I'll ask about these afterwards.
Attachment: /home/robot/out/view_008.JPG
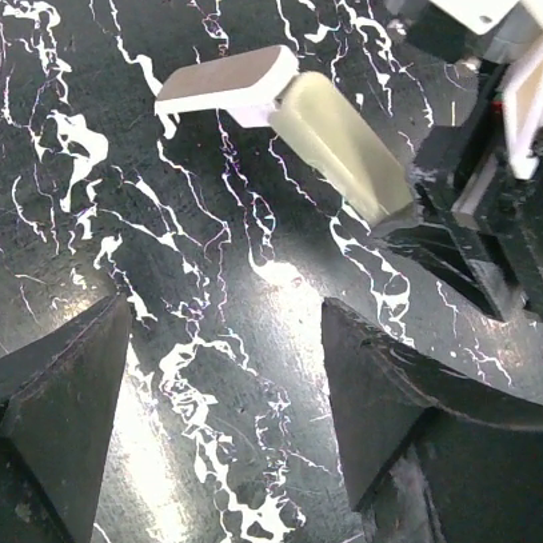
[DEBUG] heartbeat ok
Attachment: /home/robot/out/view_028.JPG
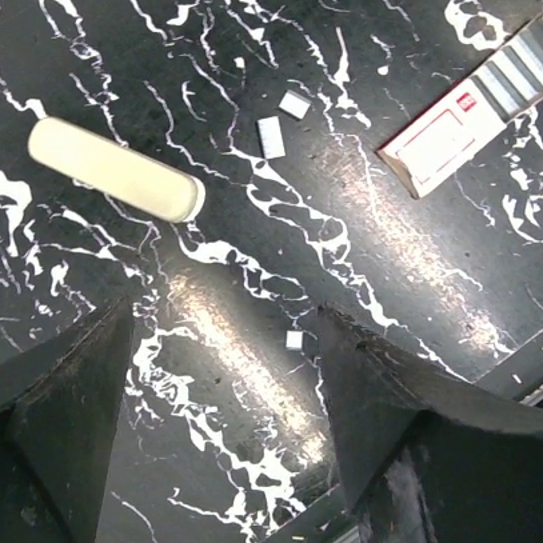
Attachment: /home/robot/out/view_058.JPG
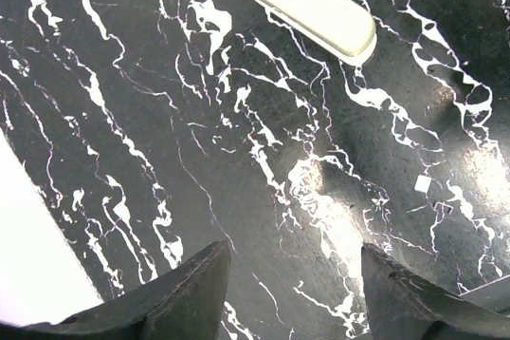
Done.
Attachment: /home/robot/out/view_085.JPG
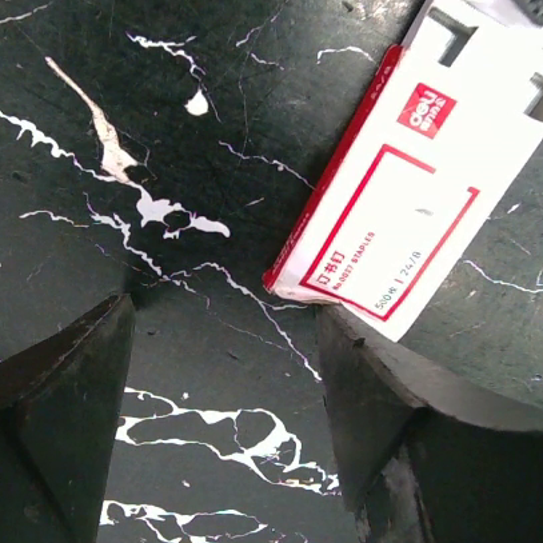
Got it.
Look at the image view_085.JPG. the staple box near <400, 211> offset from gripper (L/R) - right 4.4 cm
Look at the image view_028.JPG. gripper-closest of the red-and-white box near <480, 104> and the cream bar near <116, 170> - the cream bar
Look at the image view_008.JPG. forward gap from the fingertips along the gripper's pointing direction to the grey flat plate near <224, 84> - 12.8 cm
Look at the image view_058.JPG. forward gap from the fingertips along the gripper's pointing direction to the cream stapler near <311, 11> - 16.5 cm
